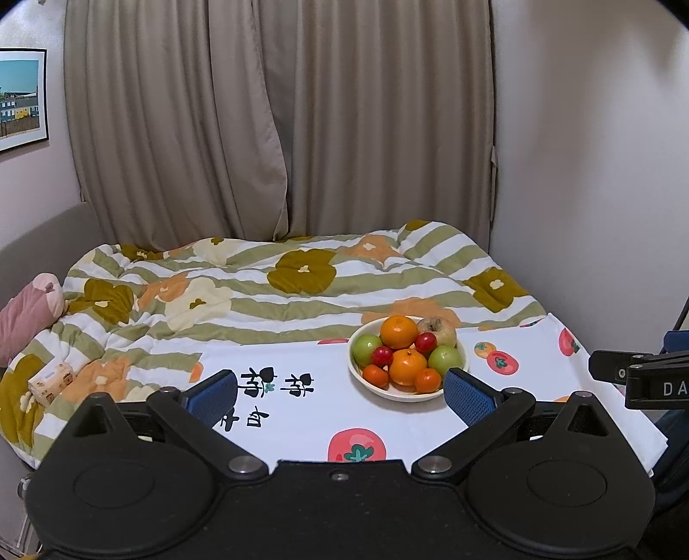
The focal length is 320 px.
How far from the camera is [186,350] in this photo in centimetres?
85.7

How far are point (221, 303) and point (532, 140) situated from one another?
136.2cm

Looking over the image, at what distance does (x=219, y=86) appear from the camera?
3.537 feet

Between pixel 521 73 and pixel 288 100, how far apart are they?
103.5cm

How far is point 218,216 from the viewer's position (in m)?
1.43

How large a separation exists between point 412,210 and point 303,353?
46.53 inches

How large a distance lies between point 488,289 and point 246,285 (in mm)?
847

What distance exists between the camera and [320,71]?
114.0 cm

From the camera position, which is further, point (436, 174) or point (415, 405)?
point (436, 174)

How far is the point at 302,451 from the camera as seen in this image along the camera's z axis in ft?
1.27

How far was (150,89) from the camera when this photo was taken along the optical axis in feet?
3.46

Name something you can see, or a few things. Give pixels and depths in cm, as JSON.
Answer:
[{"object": "curtains", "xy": [280, 120], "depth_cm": 122.6}]

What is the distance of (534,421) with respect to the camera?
0.08 metres

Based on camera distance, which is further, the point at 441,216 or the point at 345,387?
the point at 441,216

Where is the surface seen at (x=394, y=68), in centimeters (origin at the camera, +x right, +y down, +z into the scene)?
(24.7, -104.2, 115.9)

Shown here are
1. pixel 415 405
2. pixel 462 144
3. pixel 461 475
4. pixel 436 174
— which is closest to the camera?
pixel 461 475

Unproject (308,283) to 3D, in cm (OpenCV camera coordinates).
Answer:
(-10.7, -5.4, 110.5)

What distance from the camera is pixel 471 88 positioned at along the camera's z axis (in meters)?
1.19
